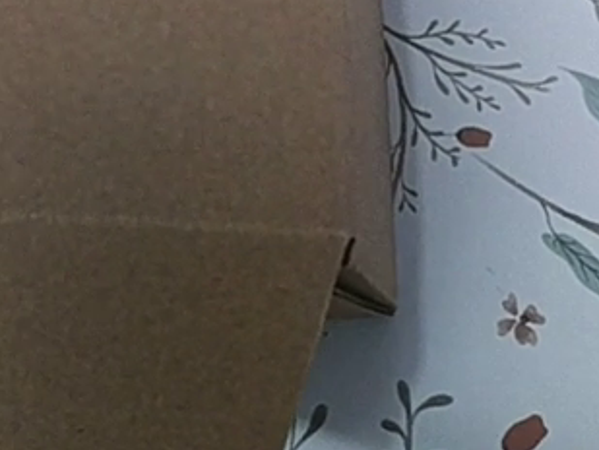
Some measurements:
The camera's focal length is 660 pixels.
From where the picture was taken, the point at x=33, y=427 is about 3.4 inches away.
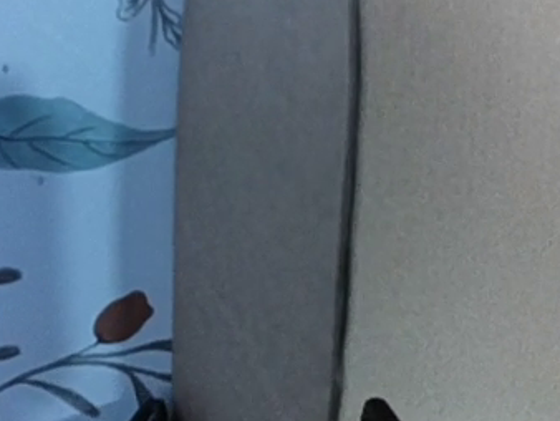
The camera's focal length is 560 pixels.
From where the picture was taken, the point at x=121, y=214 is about 3.6 inches away.
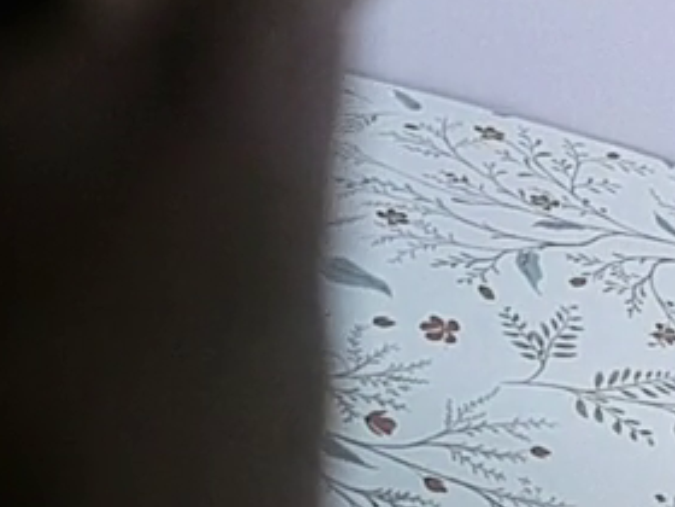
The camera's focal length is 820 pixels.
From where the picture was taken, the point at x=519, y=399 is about 11.9 inches away.
